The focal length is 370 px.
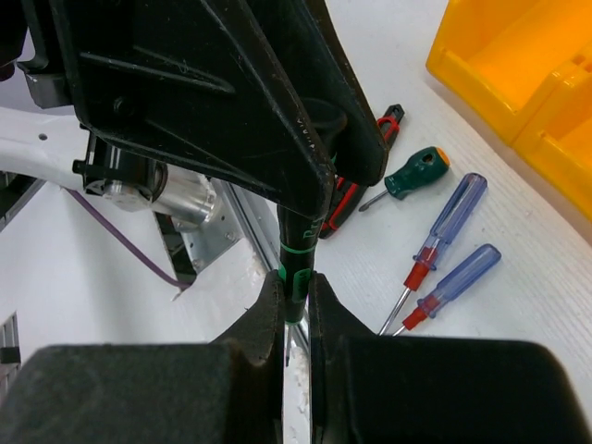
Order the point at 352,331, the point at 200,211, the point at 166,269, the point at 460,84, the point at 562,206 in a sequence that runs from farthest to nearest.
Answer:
the point at 166,269
the point at 200,211
the point at 460,84
the point at 562,206
the point at 352,331

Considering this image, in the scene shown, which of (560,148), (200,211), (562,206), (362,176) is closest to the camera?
(362,176)

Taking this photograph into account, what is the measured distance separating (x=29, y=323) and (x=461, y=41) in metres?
0.799

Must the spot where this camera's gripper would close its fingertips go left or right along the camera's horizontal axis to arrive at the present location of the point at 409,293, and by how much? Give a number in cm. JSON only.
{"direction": "right", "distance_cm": 10.3}

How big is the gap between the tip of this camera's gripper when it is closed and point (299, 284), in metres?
0.017

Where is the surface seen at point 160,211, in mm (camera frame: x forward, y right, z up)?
(448, -173, 16)

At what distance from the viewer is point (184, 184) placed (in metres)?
0.444

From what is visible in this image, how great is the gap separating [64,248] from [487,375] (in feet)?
2.508

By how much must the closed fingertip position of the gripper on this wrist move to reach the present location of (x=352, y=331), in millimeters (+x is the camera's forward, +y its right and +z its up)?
(-63, 14, -2)

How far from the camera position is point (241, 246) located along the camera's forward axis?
1.459ft

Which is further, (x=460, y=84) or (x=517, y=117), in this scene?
(x=460, y=84)

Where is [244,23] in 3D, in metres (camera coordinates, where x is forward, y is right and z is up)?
(0.084, -0.013, 0.047)

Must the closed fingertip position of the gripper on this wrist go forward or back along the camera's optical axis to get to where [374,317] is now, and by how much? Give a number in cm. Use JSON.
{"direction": "forward", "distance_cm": 20.3}

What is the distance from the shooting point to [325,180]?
0.091 meters

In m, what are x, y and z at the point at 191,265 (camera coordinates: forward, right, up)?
(0.480, -0.143, -0.055)

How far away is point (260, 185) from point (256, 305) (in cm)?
3.5

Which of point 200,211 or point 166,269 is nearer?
point 200,211

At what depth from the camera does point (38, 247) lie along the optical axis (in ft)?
2.298

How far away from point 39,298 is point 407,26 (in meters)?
0.740

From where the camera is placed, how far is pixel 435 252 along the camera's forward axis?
1.062 ft

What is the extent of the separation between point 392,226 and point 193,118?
0.288 m

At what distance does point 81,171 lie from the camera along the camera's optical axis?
13.50 inches

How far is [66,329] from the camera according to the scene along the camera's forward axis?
593 mm

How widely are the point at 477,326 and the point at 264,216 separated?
258mm

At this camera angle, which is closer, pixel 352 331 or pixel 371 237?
pixel 352 331

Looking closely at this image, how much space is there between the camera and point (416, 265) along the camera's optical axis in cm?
32.9

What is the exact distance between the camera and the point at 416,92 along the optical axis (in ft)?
1.255
